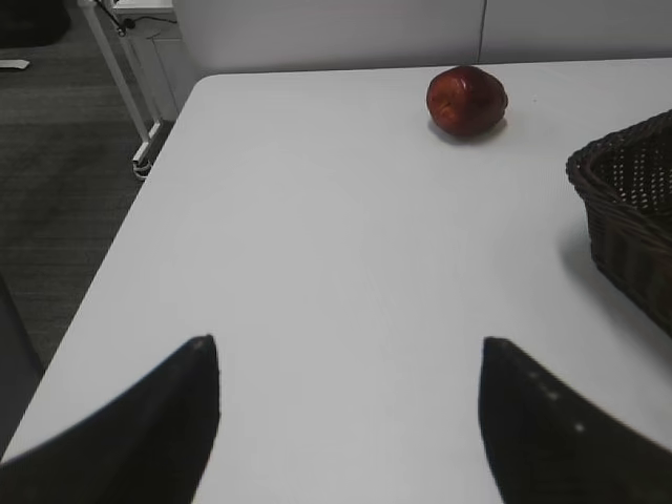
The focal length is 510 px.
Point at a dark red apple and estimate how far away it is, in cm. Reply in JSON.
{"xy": [466, 102], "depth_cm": 53.2}
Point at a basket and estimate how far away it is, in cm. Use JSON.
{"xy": [630, 209], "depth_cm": 35.4}
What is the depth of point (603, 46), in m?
0.669
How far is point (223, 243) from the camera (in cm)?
49.6
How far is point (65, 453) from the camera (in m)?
0.073
